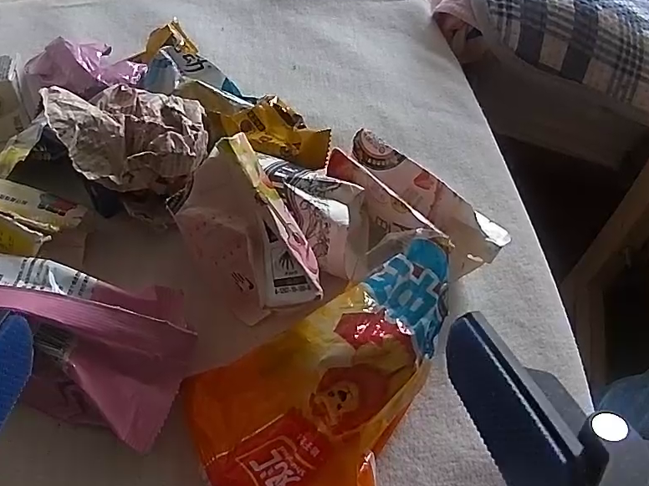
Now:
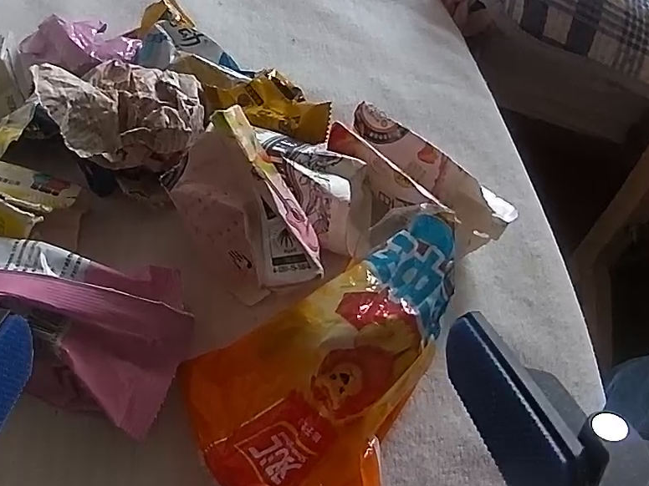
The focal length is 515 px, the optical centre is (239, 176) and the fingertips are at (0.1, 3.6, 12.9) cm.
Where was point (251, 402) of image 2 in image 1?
[251, 418]
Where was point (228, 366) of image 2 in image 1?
[230, 383]
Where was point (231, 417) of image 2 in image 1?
[232, 431]
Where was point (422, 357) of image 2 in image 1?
[417, 376]
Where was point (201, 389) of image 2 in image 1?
[203, 405]
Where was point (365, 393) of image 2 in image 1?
[362, 410]
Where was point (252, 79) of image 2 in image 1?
[254, 105]
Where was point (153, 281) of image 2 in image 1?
[157, 301]
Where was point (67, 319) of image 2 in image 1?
[73, 335]
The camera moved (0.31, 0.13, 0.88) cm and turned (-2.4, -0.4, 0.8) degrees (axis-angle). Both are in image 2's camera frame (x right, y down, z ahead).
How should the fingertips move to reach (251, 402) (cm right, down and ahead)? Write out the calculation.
Match in image 1: (251, 418)
Lens distortion: too large to triangulate
Depth ≈ 18.8 cm
Right of the camera ≈ 0.5 cm
Down from the camera ≈ 8.9 cm
From the fingertips = (right, down, depth) − fingertips = (0.5, 8.9, 18.8) − (0.1, 3.6, 12.9) = (0.4, 5.3, 5.9) cm
Would closing now pinch that exact spot? no
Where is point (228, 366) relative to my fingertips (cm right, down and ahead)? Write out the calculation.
Match in image 1: (230, 383)
Lens distortion: small
Without the rotation = (230, 383) rotated by (2.4, 0.4, -0.8) degrees = (236, 358)
Disparity in x = 236 − 228 = 8 px, too small to triangulate
Depth ≈ 20.0 cm
Right of the camera ≈ -0.4 cm
Down from the camera ≈ 7.8 cm
From the fingertips = (right, down, depth) − fingertips = (-0.4, 7.8, 20.0) − (0.1, 3.6, 12.9) = (-0.5, 4.2, 7.1) cm
Would closing now pinch that exact spot? no
